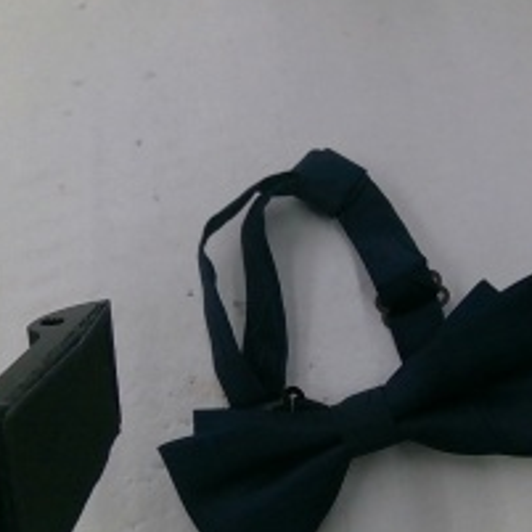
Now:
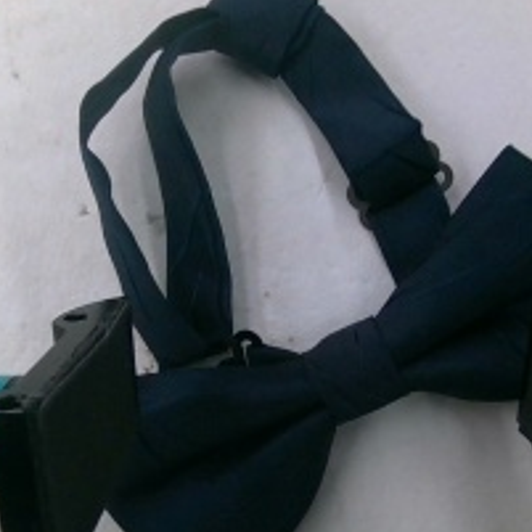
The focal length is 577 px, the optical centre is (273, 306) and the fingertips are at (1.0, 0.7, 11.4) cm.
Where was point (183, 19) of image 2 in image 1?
[276, 177]
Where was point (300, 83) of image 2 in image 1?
[349, 223]
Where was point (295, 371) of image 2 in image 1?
[324, 416]
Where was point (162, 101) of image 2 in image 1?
[255, 225]
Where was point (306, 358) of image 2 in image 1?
[333, 409]
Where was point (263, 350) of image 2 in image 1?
[304, 402]
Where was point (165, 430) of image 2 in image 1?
[226, 448]
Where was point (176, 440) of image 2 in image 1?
[236, 456]
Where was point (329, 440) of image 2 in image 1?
[344, 468]
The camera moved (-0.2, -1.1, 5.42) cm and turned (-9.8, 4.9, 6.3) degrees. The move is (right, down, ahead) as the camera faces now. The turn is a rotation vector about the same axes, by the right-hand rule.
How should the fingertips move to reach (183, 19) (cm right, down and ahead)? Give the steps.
Match in image 1: (276, 177)
Lens distortion: small
With the camera's turn undone = (276, 177) rotated by (9.8, -4.9, -6.3) degrees = (205, 71)
Shift in y = 71 - 19 = 52 px
Pixels from centre = 71 - 306 = -235 px
Depth = (focal length × move down - pixels from centre × move ahead) / shift = (577 × (-1.1) - (-235) × 5.42) / 52 = (-634.7 - (-1273.7)) / 52 = 639 / 52 = 12.3 cm
Right of the camera = (x - centre x) × depth / focal length = (183 - 273) × 12.3 / 577 = -1.9 cm
Down from the camera = (y - centre y) × depth / focal length = (19 - 306) × 12.3 / 577 = -6.1 cm
From the fingertips = (right, down, depth) - fingertips = (-1.9, -6.1, 12.3) - (1.0, 0.7, 11.4) = (-2.9, -6.8, 0.9) cm
Between the fingers? no
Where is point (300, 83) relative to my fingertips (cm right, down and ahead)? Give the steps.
Match in image 1: (349, 223)
Lens distortion: small
With the camera's turn undone = (349, 223) rotated by (9.8, -4.9, -6.3) degrees = (286, 114)
Shift in y = 114 - 83 = 31 px
Pixels from centre = 114 - 306 = -192 px
Depth = (focal length × move down - pixels from centre × move ahead) / shift = (577 × (-1.1) - (-192) × 5.42) / 31 = (-634.7 - (-1040.64)) / 31 = 405.94 / 31 = 13.1 cm
Right of the camera = (x - centre x) × depth / focal length = (300 - 273) × 13.1 / 577 = 0.6 cm
Down from the camera = (y - centre y) × depth / focal length = (83 - 306) × 13.1 / 577 = -5.1 cm
From the fingertips = (right, down, depth) - fingertips = (0.6, -5.1, 13.1) - (1.0, 0.7, 11.4) = (-0.4, -5.8, 1.7) cm
Between the fingers? no
